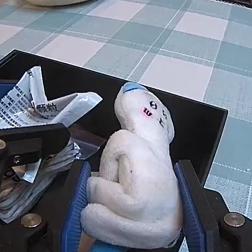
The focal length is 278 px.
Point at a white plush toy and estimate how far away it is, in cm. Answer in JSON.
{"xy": [141, 171], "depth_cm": 10.2}
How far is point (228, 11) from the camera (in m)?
0.455
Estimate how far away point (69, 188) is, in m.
0.098
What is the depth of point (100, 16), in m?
0.432
